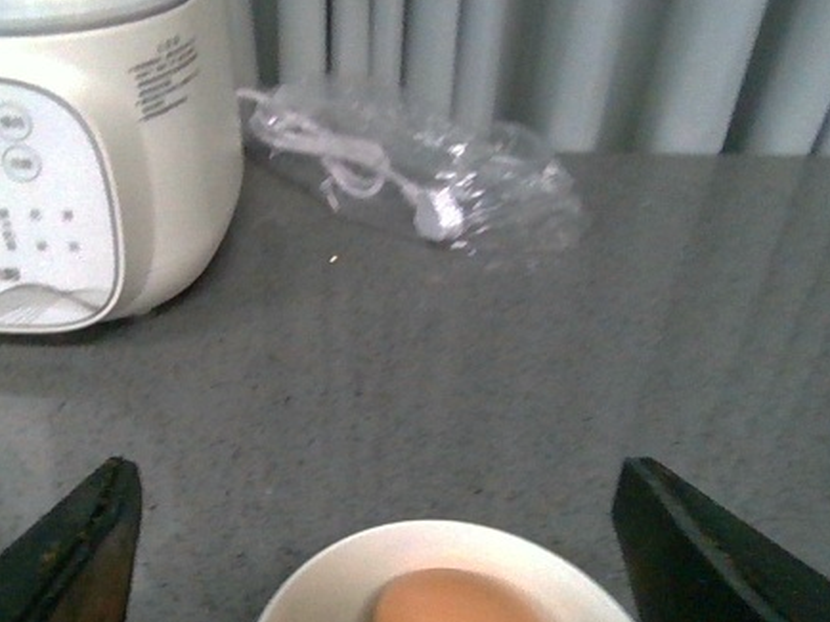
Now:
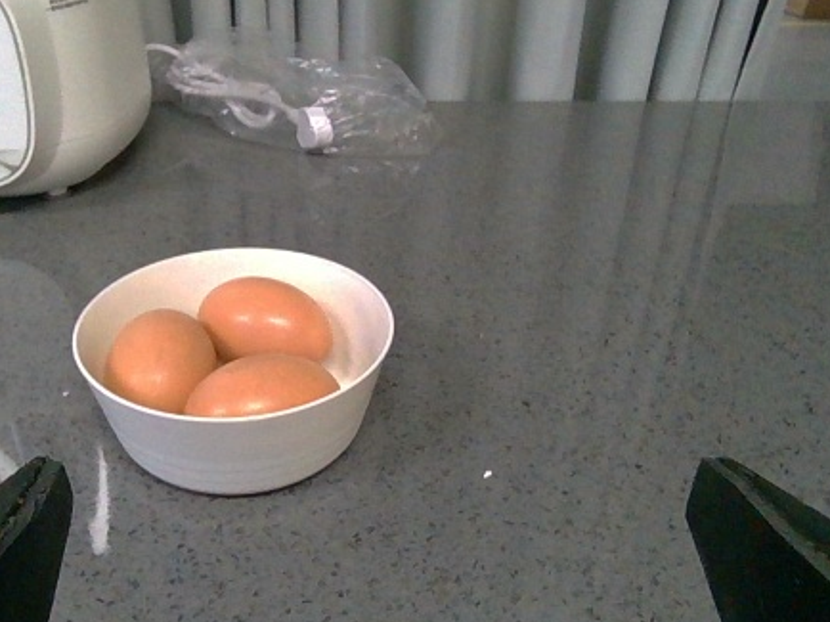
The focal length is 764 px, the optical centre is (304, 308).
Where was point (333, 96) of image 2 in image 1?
[465, 181]
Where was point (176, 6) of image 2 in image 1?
[260, 32]
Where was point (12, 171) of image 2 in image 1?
[95, 311]
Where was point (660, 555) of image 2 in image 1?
out of view
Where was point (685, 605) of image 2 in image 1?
out of view
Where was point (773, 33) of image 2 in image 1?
out of view
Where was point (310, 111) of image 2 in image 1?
[437, 198]
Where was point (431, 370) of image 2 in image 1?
out of view
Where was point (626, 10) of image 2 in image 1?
[801, 47]
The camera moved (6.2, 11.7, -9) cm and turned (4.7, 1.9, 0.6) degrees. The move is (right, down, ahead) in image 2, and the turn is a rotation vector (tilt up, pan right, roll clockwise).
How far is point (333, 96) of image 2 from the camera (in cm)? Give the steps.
Same point in image 1: (465, 181)
Lens distortion: small
Without the rotation = (465, 181) rotated by (-4.7, -1.9, -0.6) degrees = (436, 244)
Disparity in y = 244 − 96 = 148 px
Pixels from centre = 244 − 308 = -64 px
Depth = (focal length × move down − pixels from centre × move ahead) / disparity = (764 × 11.7 − (-64) × (-9)) / 148 = (8938.8 − 576) / 148 = 8362.8 / 148 = 56.5 cm
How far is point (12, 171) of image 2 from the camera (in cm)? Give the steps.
Same point in image 1: (95, 311)
Lens distortion: small
Without the rotation = (95, 311) rotated by (-4.7, -1.9, -0.6) degrees = (67, 377)
Disparity in y = 377 − 171 = 206 px
Pixels from centre = 377 − 308 = 69 px
Depth = (focal length × move down − pixels from centre × move ahead) / disparity = (764 × 11.7 − 69 × (-9)) / 206 = (8938.8 − (-621)) / 206 = 9559.8 / 206 = 46.4 cm
